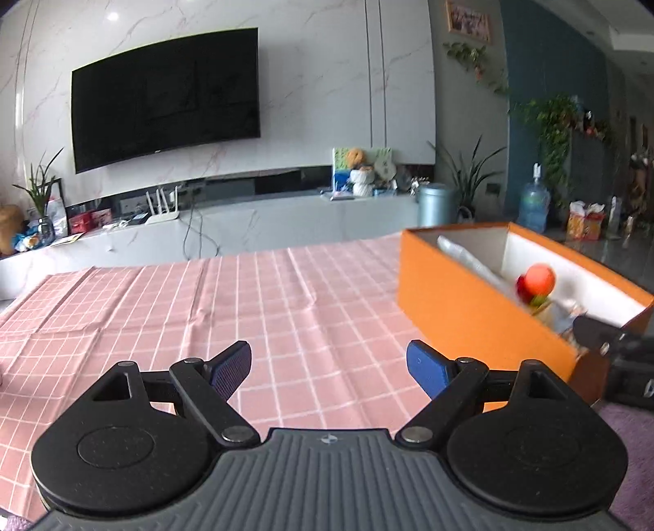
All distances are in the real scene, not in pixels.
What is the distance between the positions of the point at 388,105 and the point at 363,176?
1.778 ft

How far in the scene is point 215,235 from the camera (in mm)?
1548

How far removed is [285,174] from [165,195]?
2.426 feet

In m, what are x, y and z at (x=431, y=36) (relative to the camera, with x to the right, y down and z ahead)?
(0.720, -1.656, 1.571)

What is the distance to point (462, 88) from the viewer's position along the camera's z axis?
1.792 metres

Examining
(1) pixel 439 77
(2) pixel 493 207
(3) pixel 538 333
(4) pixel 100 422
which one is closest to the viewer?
(4) pixel 100 422

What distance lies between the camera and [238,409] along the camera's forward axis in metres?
0.273

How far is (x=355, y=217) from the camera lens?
67.23 inches

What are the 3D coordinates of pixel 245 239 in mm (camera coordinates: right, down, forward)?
(-447, -179, 1601)

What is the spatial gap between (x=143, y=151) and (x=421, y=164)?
1.771 meters

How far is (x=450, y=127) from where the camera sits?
74.74 inches

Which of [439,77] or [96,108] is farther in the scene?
[439,77]

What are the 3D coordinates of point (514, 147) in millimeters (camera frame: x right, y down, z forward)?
(1550, -1049, 2051)

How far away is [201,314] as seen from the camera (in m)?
0.436

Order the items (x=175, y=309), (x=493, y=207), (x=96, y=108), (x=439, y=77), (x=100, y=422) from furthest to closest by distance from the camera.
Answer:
(x=493, y=207) > (x=439, y=77) > (x=96, y=108) > (x=175, y=309) > (x=100, y=422)

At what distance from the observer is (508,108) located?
191.3 centimetres

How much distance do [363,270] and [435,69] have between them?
194.7cm

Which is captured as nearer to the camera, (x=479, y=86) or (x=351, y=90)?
(x=351, y=90)

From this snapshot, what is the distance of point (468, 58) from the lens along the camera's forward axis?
169.3cm

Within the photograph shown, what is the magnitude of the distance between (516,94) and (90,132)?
3081 mm

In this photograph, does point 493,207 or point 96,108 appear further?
point 493,207

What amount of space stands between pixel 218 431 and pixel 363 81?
2.014 m

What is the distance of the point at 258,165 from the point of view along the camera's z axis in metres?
1.704
